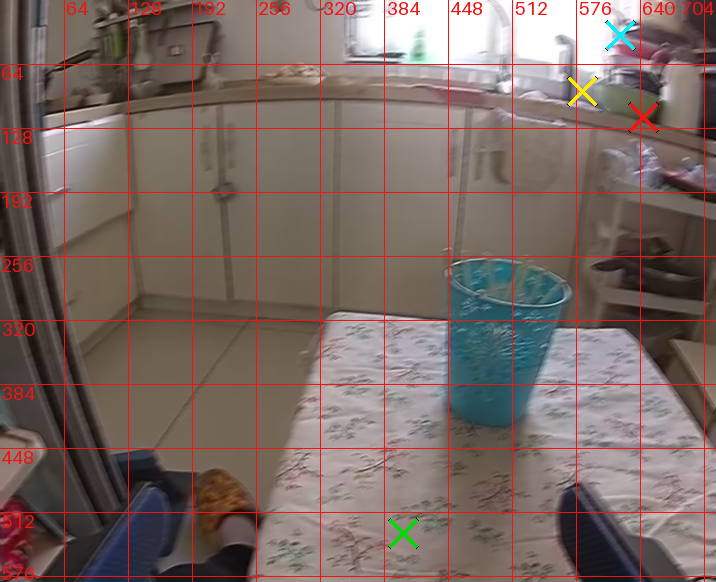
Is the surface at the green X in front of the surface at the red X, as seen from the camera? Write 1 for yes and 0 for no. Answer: 1
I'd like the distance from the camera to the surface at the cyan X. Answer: 1.4 m
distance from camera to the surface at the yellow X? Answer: 1.6 m
